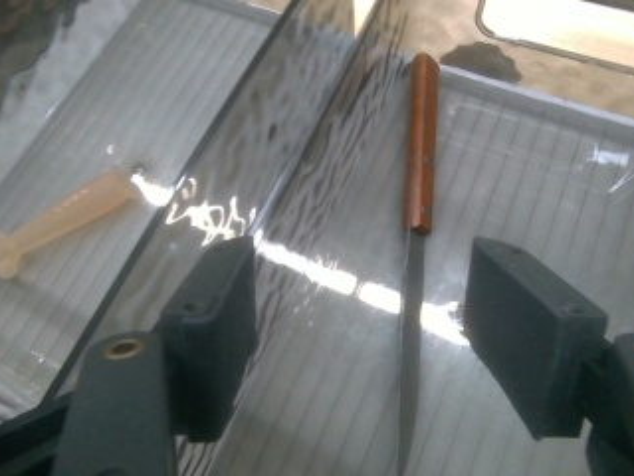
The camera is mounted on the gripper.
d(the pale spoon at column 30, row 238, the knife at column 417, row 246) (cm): 20
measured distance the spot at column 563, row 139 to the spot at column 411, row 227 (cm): 10
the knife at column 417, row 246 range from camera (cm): 21
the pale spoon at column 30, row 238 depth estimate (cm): 22
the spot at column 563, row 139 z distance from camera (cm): 22
